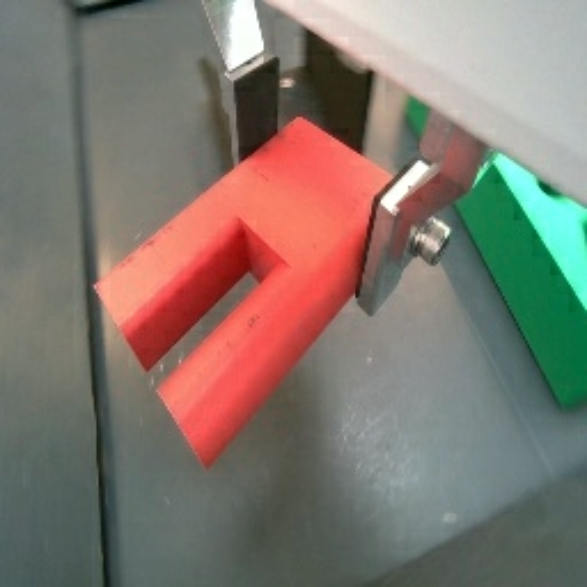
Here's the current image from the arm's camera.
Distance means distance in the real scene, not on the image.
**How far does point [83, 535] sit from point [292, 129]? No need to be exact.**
Approximately 0.19 m

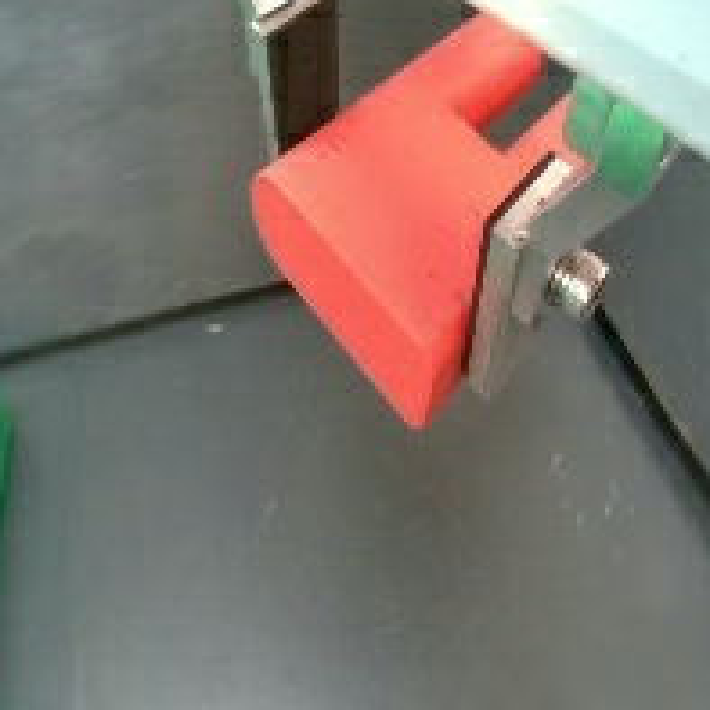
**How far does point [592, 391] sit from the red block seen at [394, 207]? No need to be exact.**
Approximately 0.16 m

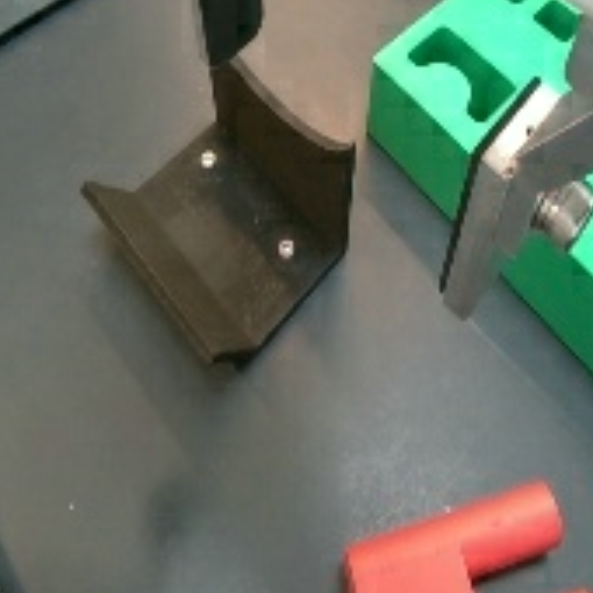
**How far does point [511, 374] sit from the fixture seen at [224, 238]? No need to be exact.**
Approximately 0.18 m

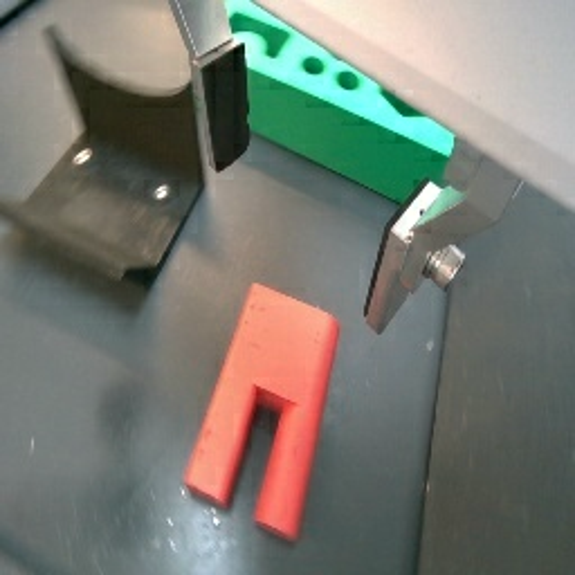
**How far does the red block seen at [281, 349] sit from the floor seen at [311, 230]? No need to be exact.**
Approximately 0.10 m

